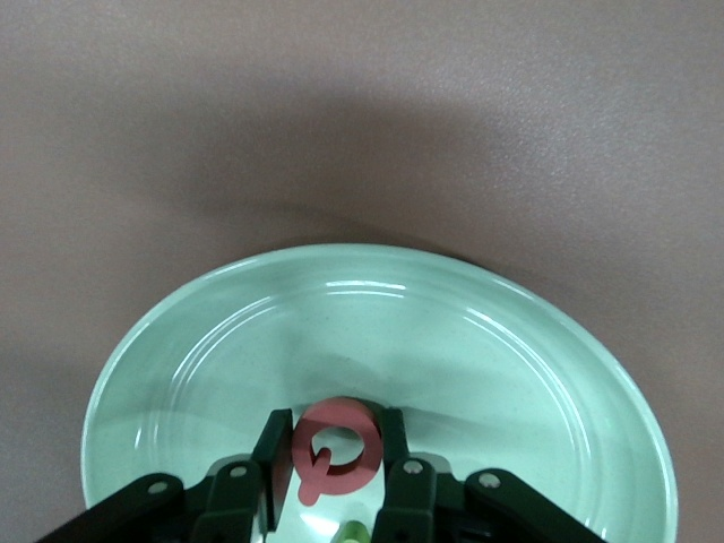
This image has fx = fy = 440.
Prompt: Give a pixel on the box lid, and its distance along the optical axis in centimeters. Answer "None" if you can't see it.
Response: None

Prompt: Give a pixel on a green plate, and its distance along the optical axis in centimeters. Answer "None" if you can't see it.
Response: 498,341, 14.3 centimetres

